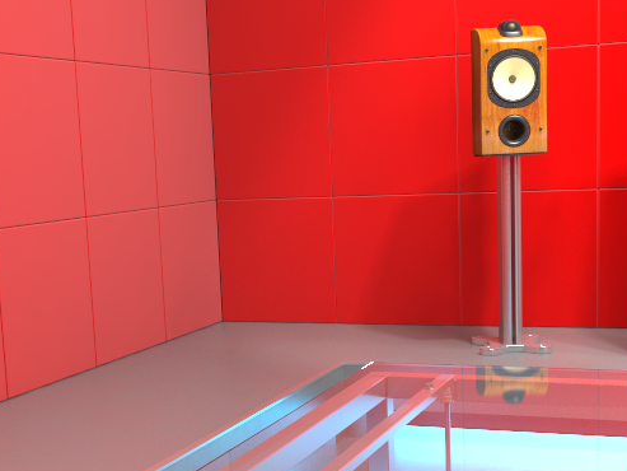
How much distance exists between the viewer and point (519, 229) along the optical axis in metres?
3.70

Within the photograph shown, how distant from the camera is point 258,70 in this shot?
4.51 m

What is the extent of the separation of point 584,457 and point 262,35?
377 centimetres

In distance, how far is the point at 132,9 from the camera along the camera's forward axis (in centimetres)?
401

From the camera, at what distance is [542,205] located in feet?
13.7

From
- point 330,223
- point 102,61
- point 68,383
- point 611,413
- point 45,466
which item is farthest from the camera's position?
point 330,223

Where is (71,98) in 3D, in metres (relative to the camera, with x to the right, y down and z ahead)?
(-0.77, -0.44, 3.62)

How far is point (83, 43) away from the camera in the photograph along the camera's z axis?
3697mm

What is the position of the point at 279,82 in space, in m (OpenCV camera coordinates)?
(-0.14, -0.60, 4.48)

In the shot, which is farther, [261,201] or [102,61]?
[261,201]

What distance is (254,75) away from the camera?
451 centimetres

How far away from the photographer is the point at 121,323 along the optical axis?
3880 millimetres

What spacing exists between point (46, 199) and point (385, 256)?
1.45 metres

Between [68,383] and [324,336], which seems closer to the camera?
[68,383]

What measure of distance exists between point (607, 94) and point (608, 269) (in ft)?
2.01

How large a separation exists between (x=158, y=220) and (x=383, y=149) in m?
0.90

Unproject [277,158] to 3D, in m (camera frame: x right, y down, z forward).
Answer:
(-0.14, -0.30, 4.51)

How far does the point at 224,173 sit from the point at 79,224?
1.05m

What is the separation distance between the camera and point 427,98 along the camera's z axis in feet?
14.0

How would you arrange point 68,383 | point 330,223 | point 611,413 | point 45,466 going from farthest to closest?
1. point 330,223
2. point 68,383
3. point 45,466
4. point 611,413

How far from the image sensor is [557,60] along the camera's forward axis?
13.5ft

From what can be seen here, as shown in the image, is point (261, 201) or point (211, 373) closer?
point (211, 373)

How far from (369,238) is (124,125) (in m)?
1.07
